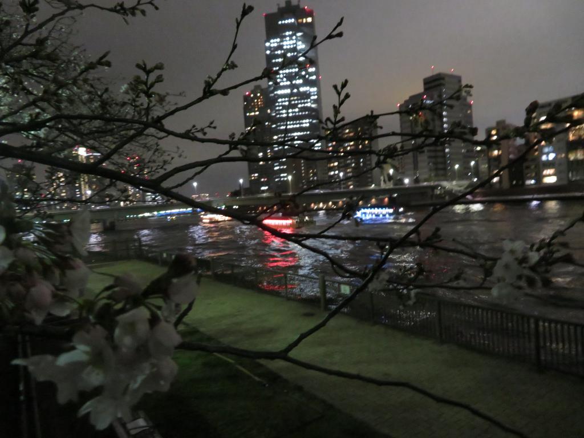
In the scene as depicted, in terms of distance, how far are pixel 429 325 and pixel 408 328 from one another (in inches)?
19.1

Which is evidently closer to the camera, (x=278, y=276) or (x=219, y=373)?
(x=219, y=373)

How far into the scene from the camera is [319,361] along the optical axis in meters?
8.93

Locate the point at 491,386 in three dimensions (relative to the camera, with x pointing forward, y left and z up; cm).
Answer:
(743, -322, -271)

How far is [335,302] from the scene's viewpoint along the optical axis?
14.4 metres

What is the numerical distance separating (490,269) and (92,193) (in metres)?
7.02

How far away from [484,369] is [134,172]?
7011 millimetres

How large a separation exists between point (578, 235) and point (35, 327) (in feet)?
141

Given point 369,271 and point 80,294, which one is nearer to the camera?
point 80,294

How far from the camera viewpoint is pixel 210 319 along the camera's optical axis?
41.4 feet

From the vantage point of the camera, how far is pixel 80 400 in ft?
11.6

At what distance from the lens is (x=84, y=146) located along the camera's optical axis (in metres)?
5.63

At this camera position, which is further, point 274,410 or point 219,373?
point 219,373

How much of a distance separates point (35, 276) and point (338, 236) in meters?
1.64

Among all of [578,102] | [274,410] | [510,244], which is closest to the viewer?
[578,102]

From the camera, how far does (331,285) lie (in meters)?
13.5

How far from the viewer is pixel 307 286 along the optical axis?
48.6 feet

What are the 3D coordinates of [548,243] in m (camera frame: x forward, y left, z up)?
(3.17, -1.77, -0.17)

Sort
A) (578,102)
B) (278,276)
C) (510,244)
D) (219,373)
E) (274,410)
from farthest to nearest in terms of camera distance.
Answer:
(278,276), (219,373), (274,410), (510,244), (578,102)

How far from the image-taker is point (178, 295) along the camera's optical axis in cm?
112

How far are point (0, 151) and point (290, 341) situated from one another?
336 inches

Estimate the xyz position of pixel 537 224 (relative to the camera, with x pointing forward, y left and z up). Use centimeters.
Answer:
(4750, -2536, -56)

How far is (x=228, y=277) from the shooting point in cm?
1795
